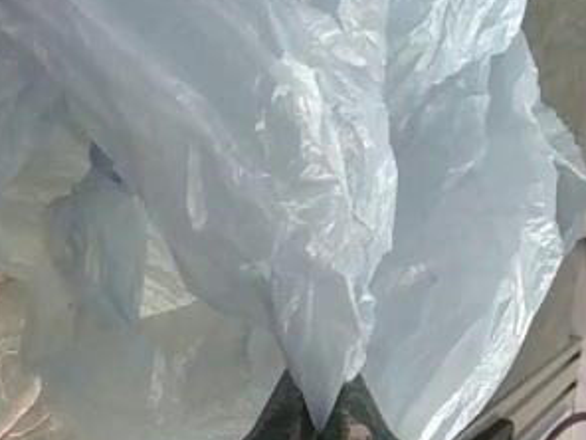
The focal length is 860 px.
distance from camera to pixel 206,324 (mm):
158
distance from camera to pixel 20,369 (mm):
250
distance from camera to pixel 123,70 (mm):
125
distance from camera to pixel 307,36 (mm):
133
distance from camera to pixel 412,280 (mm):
167
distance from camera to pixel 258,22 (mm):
129
